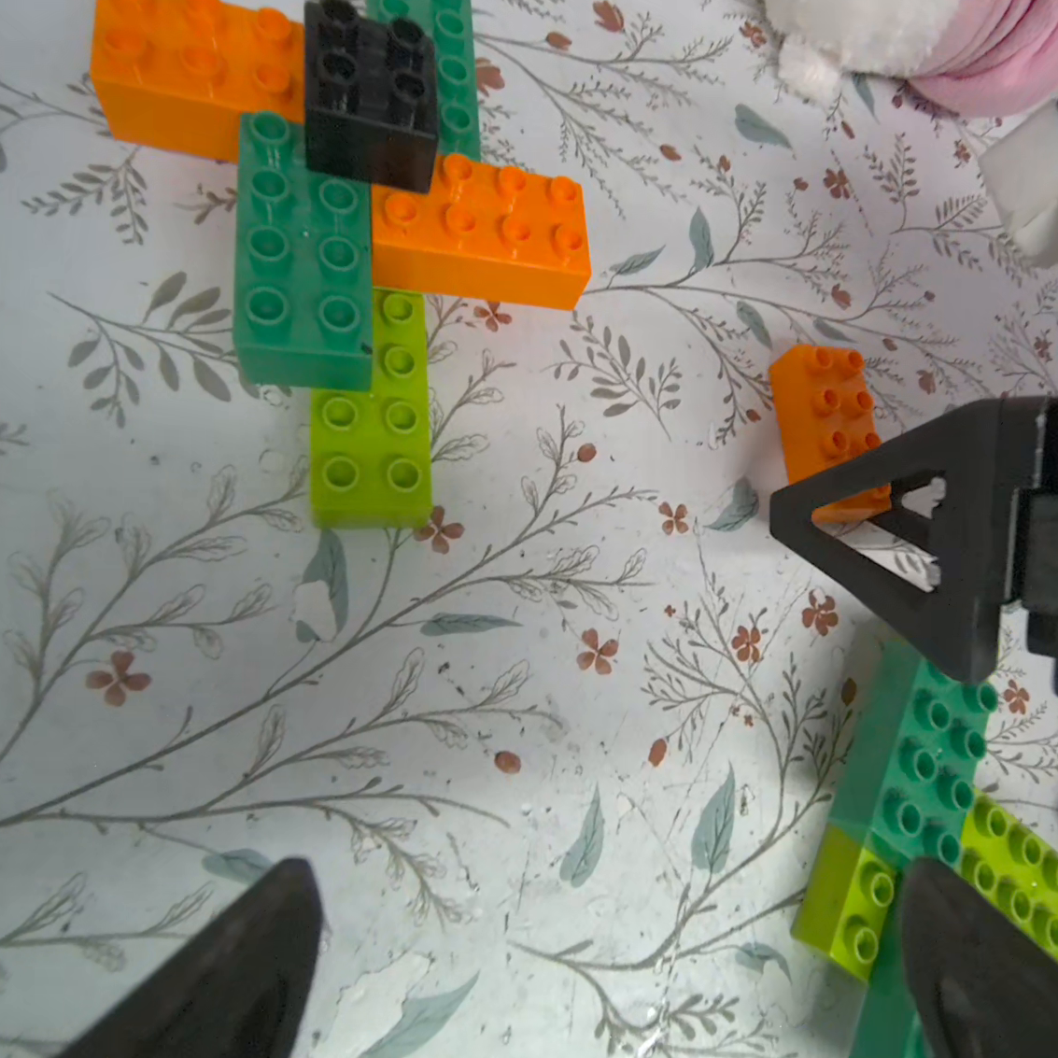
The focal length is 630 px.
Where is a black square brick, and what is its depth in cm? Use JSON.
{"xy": [368, 92], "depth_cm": 16.6}
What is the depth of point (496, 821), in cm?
18.3
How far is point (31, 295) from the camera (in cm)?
17.1
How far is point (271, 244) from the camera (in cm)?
16.1
